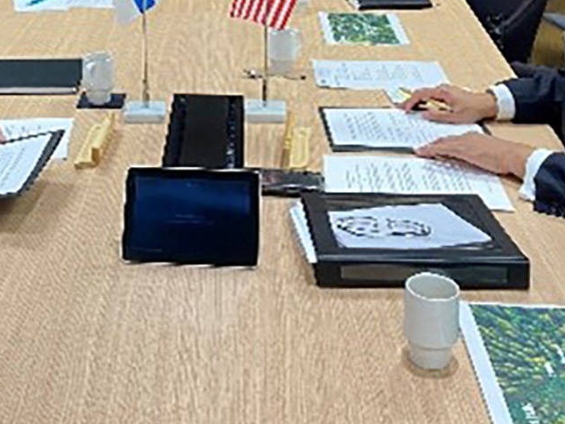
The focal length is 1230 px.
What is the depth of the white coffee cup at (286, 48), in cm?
291.6
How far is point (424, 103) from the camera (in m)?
2.613
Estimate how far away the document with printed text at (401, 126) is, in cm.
251.0
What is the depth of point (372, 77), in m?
2.896
